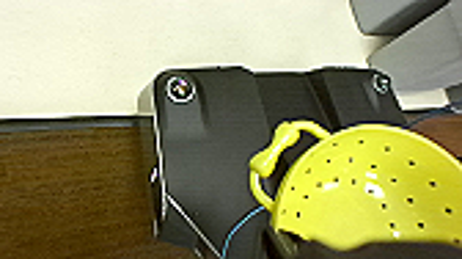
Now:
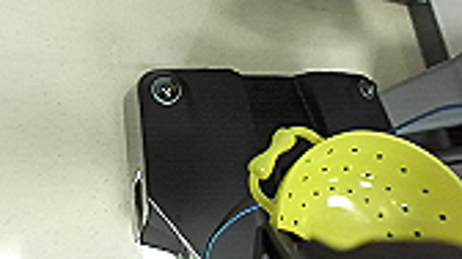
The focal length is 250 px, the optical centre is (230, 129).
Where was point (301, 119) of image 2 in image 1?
[314, 116]
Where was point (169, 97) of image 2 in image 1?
[183, 96]
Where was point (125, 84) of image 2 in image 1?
[138, 83]
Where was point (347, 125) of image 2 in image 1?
[361, 121]
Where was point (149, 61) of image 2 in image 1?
[161, 60]
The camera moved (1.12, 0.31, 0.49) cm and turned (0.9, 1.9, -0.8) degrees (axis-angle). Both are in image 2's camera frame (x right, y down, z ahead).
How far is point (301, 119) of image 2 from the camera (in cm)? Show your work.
Match in image 1: (314, 116)
Lens distortion: small
Without the rotation = (314, 116) rotated by (-0.9, -1.9, 0.8) degrees = (305, 121)
Parallax in x = 305 − 301 = 4 px, too small to triangulate
Estimated depth ≈ 61.4 cm
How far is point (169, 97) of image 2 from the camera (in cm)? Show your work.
Match in image 1: (183, 96)
Lens distortion: small
Without the rotation = (183, 96) rotated by (-0.9, -1.9, 0.8) degrees = (175, 99)
Parallax in x = 175 − 169 = 6 px, too small to triangulate
Estimated depth ≈ 47.8 cm
